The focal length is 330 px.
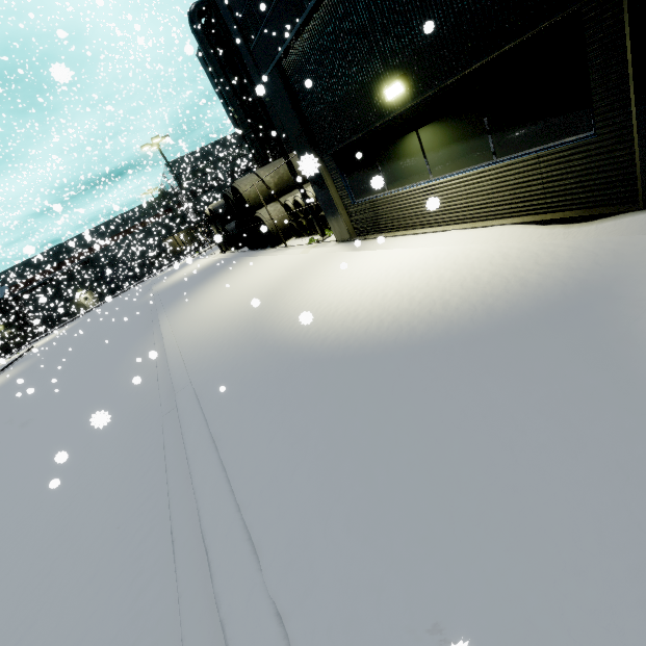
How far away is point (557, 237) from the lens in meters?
5.14

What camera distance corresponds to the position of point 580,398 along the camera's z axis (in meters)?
2.42

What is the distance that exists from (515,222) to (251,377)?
17.3 feet

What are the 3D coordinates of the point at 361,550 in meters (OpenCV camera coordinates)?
(0.25, 1.51, 2.20)

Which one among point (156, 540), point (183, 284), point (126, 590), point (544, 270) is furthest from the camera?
point (183, 284)

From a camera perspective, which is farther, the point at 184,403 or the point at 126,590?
the point at 184,403

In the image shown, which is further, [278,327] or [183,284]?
[183,284]

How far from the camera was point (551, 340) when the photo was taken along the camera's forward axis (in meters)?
3.01

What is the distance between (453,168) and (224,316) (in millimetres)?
6601

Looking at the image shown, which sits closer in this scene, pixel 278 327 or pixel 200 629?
pixel 200 629

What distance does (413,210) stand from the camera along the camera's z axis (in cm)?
802

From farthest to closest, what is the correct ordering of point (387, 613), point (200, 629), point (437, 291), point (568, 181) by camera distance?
point (568, 181), point (437, 291), point (200, 629), point (387, 613)

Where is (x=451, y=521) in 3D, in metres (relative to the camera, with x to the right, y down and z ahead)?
(0.81, 1.25, 2.10)

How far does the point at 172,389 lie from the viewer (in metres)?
6.82

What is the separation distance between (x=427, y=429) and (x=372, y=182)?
2669 millimetres

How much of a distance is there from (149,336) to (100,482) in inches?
354

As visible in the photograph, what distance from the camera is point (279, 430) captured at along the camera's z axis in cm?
370

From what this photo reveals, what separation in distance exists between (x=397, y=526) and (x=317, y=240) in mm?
11859

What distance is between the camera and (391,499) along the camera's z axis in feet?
7.91

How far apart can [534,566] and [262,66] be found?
28.7 m

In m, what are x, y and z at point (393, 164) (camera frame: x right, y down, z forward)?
(1.66, -3.72, 7.86)

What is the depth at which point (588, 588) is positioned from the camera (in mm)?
1581

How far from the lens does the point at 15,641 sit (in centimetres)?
320
